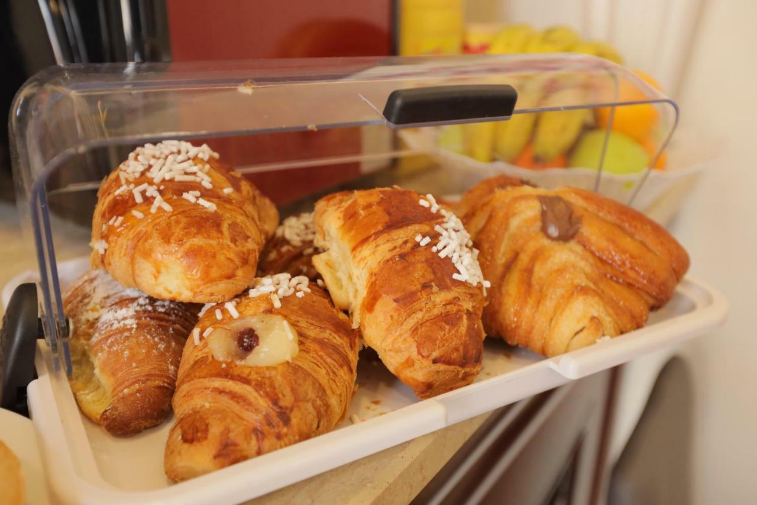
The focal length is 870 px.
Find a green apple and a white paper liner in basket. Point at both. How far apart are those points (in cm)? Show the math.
Green apple: pixel (614, 154), depth ~ 73.6 cm
White paper liner in basket: pixel (610, 184), depth ~ 74.0 cm
Offset in the image plane ~ 2.5 cm
Depth offset = 74.0 - 73.6 = 0.4 cm
Total distance = sqrt(offset in the image plane**2 + depth offset**2) = sqrt(2.5**2 + 0.4**2) = 2.5 cm
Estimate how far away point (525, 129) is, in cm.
73.5
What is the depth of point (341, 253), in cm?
55.7
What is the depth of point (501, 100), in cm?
57.0
